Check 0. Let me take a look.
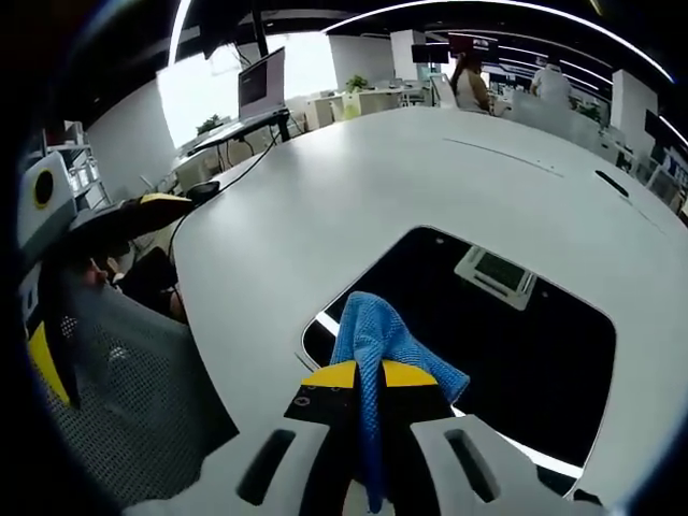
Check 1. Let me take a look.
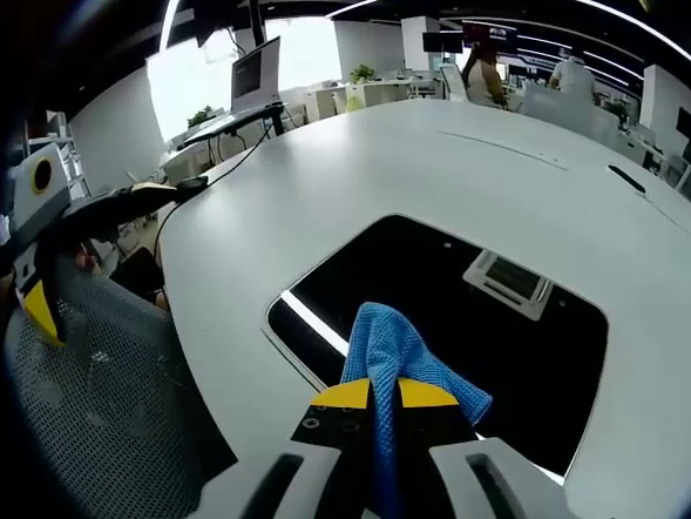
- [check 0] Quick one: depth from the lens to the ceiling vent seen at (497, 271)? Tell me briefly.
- Around 16.2 centimetres.
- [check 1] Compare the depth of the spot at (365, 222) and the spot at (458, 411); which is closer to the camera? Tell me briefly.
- It looks like the spot at (458, 411) is nearer.
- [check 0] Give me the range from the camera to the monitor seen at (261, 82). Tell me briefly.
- 60.5 centimetres or so.
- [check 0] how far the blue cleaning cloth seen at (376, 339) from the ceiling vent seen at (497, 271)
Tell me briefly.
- About 12.1 centimetres.
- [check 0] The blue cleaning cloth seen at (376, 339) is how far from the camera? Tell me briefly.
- Roughly 11.2 centimetres.
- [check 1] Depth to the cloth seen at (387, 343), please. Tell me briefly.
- 11.5 centimetres from the camera.
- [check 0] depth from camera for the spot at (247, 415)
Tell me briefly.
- The camera is 11.3 centimetres from the spot at (247, 415).
